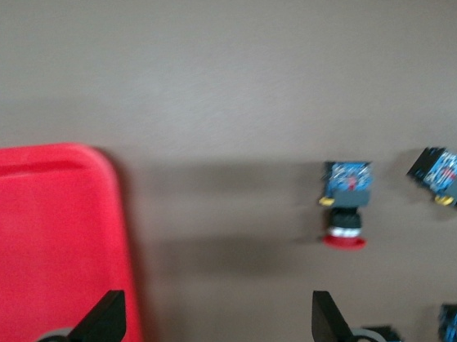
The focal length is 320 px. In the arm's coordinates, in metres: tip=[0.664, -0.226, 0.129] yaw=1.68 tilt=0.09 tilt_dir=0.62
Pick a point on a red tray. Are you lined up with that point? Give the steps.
Red tray: pixel (52, 248)
Spot straight below the gripper: (222, 219)
Gap right in the image ~ -0.160 m
Gap up in the image ~ -0.023 m
Image right, in the arm's axes = (cos(yaw), sin(yaw)) = (cos(1.68), sin(1.68)) = (-0.109, 0.994)
Image up, in the arm's axes = (-sin(yaw), cos(yaw)) = (-0.994, -0.109)
Move = gap right * image right + gap up * image up = -0.160 * (-0.109, 0.994) + (-0.023) * (-0.994, -0.109) = (0.040, -0.157) m
Goal = tip + move = (0.664, -0.226) + (0.040, -0.157) = (0.704, -0.383) m
Length of the move = sqrt(0.040**2 + (-0.157)**2) = 0.162 m
Lined up (within 0.02 m)? 0.162 >= 0.02, so no
